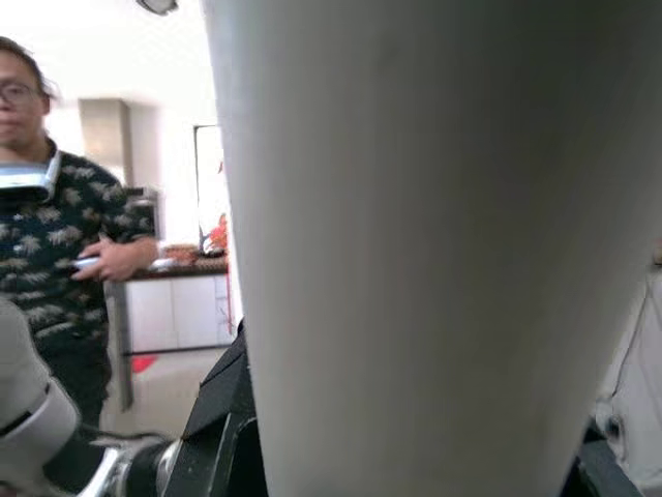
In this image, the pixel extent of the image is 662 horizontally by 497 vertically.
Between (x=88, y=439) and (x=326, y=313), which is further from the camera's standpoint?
(x=88, y=439)

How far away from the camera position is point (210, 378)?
8.0cm

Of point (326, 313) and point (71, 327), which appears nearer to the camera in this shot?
point (326, 313)

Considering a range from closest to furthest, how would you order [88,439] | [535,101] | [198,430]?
1. [535,101]
2. [198,430]
3. [88,439]

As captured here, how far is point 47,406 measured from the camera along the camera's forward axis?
273mm

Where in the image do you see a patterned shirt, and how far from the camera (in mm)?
[58, 237], 1112 mm

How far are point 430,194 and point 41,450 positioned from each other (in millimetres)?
328

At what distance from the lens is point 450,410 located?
53mm

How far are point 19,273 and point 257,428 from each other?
4.181 feet

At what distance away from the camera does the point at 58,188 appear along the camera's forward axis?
1131 millimetres

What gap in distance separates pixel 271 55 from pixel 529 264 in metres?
0.036

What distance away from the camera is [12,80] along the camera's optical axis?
1002mm

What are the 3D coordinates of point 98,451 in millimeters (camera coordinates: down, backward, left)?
(147, -296, 168)

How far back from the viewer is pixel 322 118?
0.044m

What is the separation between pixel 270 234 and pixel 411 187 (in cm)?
1.9

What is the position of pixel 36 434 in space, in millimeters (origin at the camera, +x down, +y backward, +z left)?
(120, -264, 189)

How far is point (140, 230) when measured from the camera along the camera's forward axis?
4.013 ft

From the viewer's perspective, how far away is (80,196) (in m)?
1.158
